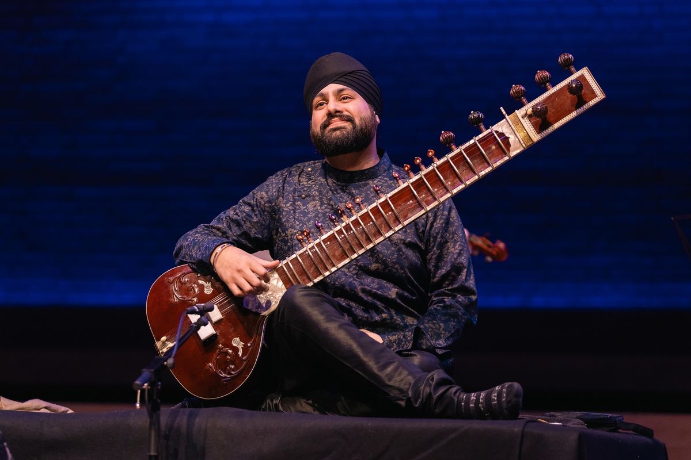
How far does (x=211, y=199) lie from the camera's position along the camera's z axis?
9695 millimetres

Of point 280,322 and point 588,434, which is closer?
point 588,434

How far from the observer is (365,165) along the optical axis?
6121 mm

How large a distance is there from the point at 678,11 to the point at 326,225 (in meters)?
4.18

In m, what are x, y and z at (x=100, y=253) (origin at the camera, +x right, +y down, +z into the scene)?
(-1.48, 0.14, 9.82)

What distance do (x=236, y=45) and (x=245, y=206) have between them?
3.85 metres

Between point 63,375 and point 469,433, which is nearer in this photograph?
point 469,433

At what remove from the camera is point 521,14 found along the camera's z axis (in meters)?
9.47

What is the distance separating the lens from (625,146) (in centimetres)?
931

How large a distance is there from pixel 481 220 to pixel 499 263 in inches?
10.8

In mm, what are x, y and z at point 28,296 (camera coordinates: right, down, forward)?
(-1915, 402, 9836)

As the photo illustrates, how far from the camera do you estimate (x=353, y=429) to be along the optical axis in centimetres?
429

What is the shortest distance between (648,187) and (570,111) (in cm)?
407

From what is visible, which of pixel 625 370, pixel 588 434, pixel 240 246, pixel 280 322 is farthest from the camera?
pixel 625 370

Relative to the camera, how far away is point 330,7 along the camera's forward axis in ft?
31.7

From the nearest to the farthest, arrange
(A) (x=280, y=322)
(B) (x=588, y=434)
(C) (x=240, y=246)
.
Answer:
(B) (x=588, y=434), (A) (x=280, y=322), (C) (x=240, y=246)

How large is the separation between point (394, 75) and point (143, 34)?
5.13ft

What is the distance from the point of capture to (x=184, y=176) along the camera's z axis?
32.1 feet

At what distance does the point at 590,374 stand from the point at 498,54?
2.02 m

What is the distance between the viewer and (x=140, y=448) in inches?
176

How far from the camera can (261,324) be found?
5.35m

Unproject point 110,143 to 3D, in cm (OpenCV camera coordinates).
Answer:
(-143, -53, 992)

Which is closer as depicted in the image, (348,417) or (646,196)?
(348,417)
